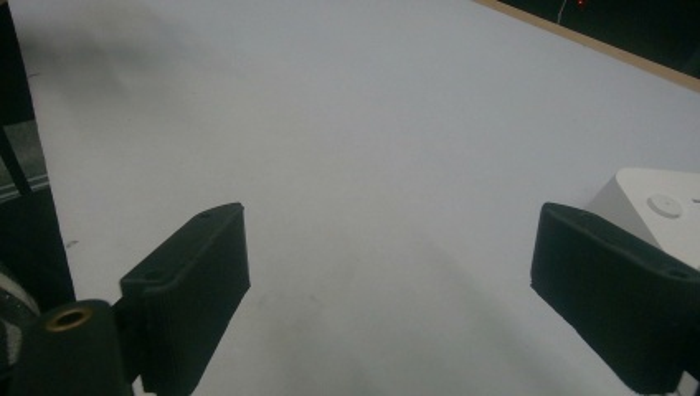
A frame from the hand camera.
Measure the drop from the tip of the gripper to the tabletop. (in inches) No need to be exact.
3 in
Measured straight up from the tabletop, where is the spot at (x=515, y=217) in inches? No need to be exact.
0 in
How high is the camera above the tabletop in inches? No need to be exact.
6 in
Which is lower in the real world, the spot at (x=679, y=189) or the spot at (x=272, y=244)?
the spot at (x=272, y=244)
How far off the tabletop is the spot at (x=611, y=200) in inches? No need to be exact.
1 in
